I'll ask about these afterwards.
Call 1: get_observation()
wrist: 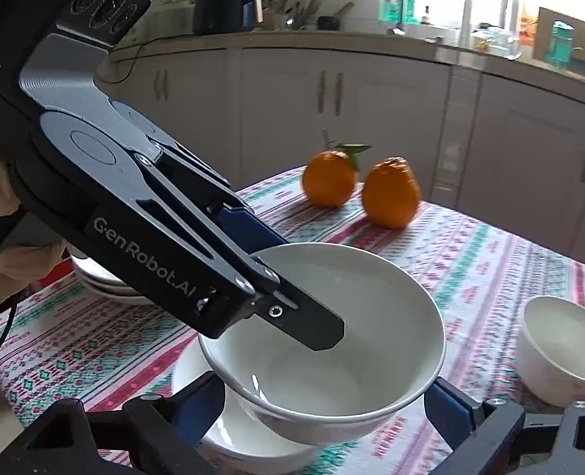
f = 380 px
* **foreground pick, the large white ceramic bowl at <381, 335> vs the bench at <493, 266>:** The large white ceramic bowl.
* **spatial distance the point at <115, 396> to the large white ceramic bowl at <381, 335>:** 208 mm.
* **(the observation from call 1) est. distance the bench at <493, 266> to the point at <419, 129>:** 735 mm.
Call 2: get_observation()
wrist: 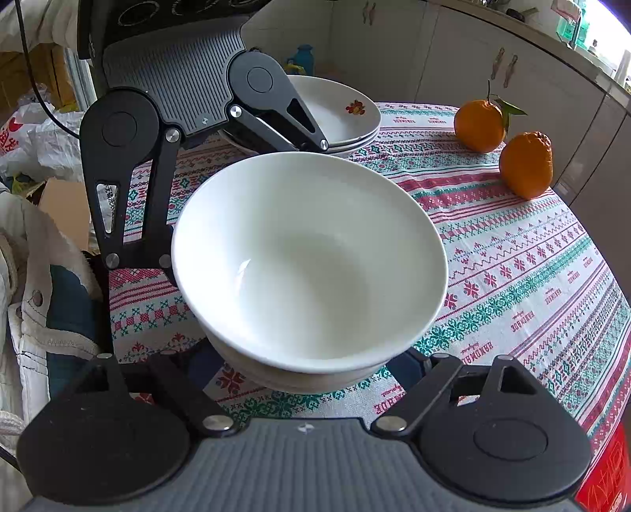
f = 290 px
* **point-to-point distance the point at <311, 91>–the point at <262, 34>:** 1527 mm.
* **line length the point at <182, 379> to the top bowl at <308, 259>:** 90 mm.
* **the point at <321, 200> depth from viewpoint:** 145 mm.
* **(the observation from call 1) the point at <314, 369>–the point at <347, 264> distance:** 54 mm.
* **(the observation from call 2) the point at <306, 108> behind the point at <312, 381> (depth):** 82 mm.
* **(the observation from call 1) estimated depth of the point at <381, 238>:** 484 mm.
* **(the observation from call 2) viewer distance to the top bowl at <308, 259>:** 149 mm.
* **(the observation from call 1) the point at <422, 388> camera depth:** 116 mm.
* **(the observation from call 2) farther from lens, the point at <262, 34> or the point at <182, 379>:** The point at <262, 34>.
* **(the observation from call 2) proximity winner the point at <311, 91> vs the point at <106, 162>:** The point at <106, 162>.
